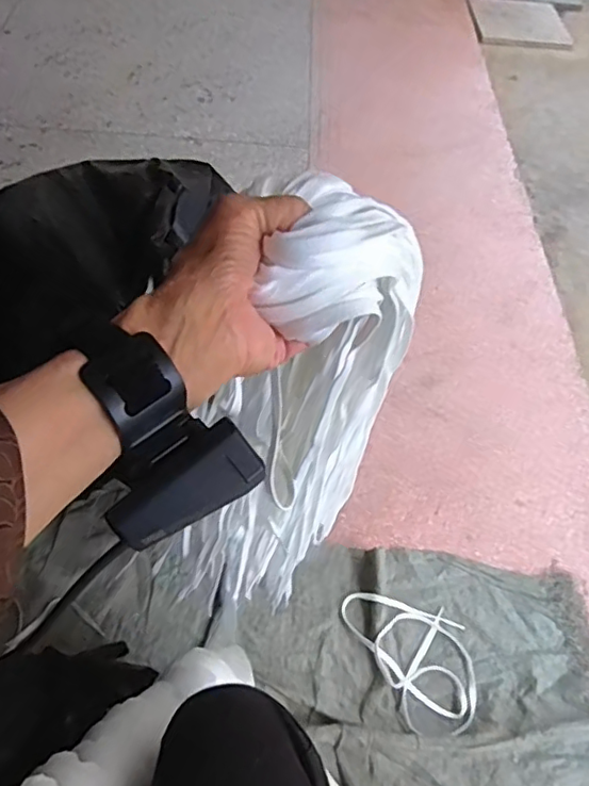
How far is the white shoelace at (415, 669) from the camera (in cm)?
91.2
